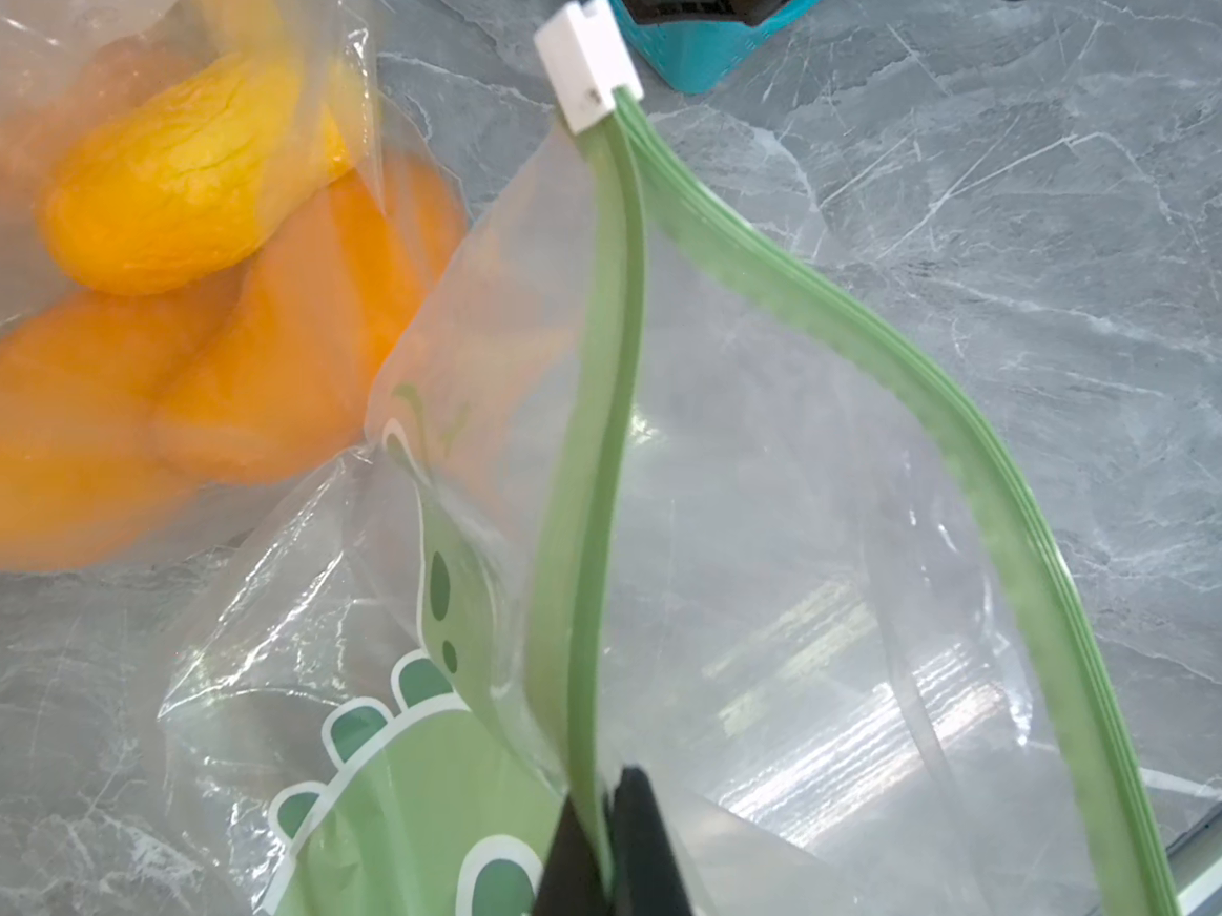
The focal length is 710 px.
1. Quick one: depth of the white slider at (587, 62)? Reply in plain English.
In this image, the depth of the white slider at (587, 62) is roughly 11.2 cm.
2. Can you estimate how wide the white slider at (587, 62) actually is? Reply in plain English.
The white slider at (587, 62) has a width of 1.3 cm.
